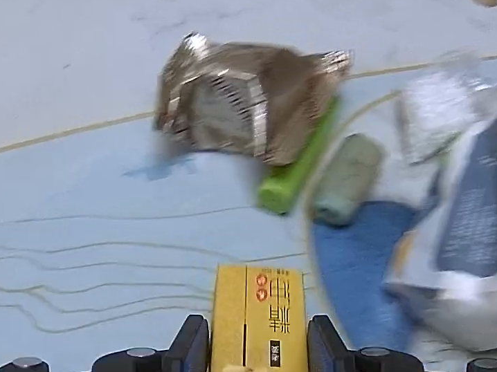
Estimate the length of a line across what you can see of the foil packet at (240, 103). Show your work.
Actual span: about 8.1 cm
Edges: (156, 92), (324, 114)
Apparent span = sqrt((324 - 156)^2 + (114 - 92)^2) = 169 px
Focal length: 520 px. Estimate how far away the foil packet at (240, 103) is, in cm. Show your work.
Depth = focal length * actual span / apparent span = 520 * 8.1 / 169 = 24.9 cm
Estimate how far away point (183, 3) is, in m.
0.360
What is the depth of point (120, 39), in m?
0.327
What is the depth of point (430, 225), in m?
0.215
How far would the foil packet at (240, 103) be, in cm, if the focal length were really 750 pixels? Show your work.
Depth = focal length * actual span / apparent span = 750 * 8.1 / 169 = 35.9 cm
